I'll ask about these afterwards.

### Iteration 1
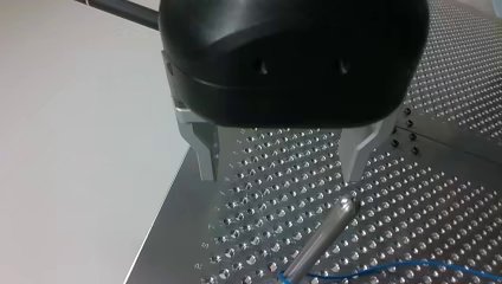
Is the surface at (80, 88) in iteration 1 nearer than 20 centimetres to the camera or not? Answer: Nope
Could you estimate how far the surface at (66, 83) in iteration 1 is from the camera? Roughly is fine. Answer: Roughly 42 centimetres

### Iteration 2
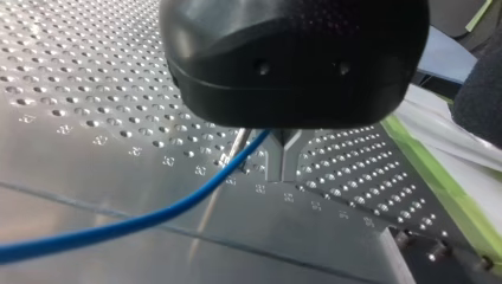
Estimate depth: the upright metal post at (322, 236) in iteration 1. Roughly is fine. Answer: Roughly 20 centimetres
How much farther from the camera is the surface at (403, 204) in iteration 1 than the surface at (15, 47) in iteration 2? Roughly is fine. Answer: 16 centimetres
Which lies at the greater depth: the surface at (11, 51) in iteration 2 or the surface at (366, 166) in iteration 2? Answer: The surface at (366, 166) in iteration 2
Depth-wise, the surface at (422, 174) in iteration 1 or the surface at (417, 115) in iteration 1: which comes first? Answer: The surface at (422, 174) in iteration 1
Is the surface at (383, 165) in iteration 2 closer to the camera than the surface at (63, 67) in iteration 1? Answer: Yep
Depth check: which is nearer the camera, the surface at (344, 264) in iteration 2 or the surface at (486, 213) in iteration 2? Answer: The surface at (344, 264) in iteration 2
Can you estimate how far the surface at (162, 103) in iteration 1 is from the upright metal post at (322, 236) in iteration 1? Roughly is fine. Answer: Roughly 30 centimetres
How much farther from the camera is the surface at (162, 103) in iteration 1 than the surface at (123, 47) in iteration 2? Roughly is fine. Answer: 10 centimetres
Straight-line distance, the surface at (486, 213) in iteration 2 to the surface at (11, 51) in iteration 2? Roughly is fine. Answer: Roughly 42 centimetres
